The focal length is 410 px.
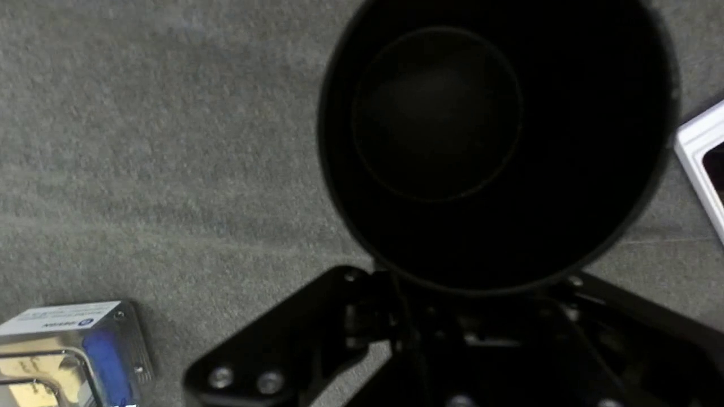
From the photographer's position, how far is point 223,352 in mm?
89

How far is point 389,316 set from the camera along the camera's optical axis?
122 mm

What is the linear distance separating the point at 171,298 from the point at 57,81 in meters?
0.176

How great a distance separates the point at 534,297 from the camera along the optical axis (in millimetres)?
104

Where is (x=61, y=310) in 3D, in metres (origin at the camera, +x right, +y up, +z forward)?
(-0.232, -0.081, 0.320)

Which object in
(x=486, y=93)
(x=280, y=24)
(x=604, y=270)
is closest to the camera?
(x=486, y=93)

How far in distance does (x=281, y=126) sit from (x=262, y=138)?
0.017 meters

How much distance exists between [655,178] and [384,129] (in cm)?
9.7

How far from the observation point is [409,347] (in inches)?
3.54

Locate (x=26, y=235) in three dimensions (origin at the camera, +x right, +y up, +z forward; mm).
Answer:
(-255, -23, 315)

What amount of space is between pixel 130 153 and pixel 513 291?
11.26 inches

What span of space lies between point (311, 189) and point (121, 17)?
16.4cm

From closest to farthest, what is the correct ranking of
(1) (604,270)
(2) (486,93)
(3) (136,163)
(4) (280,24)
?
(2) (486,93) → (4) (280,24) → (3) (136,163) → (1) (604,270)

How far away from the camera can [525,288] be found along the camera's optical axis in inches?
3.98

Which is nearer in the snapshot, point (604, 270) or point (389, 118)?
point (389, 118)

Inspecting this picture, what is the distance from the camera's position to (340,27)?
10.62 inches

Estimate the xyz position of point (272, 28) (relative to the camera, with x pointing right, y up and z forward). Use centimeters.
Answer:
(-5.8, 11.5, 26.9)

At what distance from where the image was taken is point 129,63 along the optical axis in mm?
275

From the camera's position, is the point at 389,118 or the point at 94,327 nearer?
the point at 389,118

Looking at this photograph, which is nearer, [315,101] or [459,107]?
[459,107]

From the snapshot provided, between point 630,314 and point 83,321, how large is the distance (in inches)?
13.52

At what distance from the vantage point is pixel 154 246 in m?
0.320

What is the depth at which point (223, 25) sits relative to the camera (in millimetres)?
268
